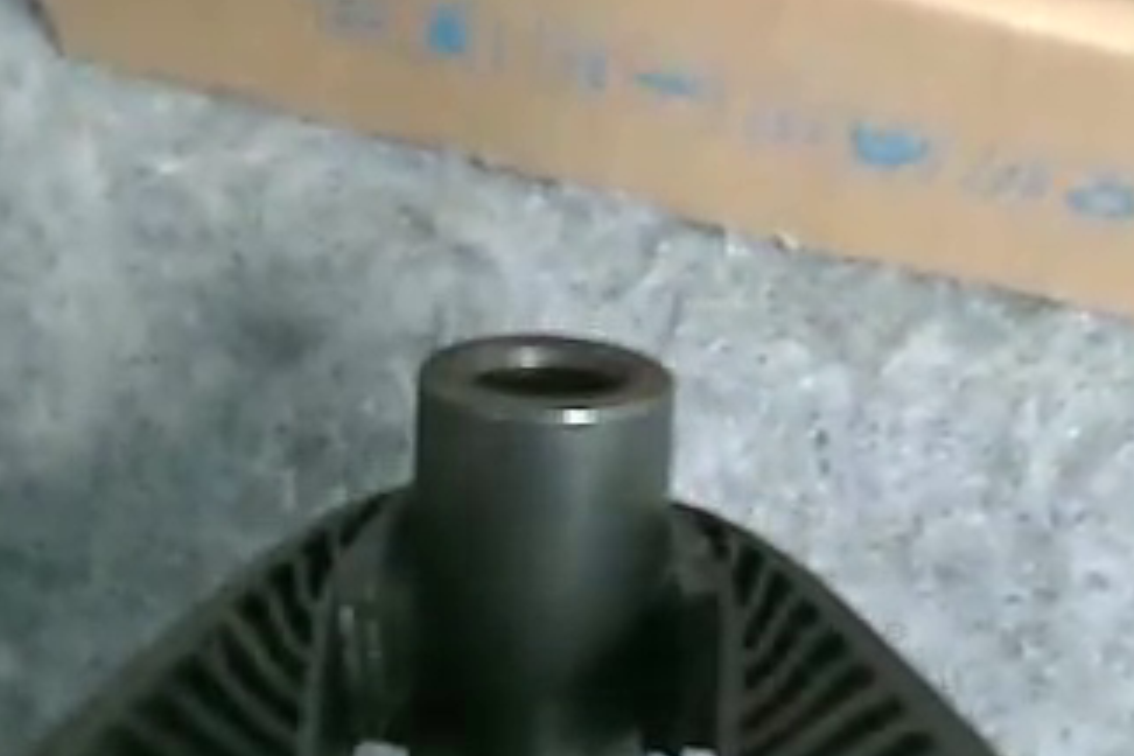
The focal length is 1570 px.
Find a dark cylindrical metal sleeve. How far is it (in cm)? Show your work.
Location: (533, 530)
Opposite edges: (414, 596), (648, 611)
Size in the image = √((648 − 414)² + (611 − 596)²) = 234 px
Physical size ≈ 1.7 cm
Depth = focal length × physical size / size in the image = 1570 × 1.7 / 234 = 11.4 cm
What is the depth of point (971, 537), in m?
0.17
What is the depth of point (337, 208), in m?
0.17
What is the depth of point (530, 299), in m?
0.17
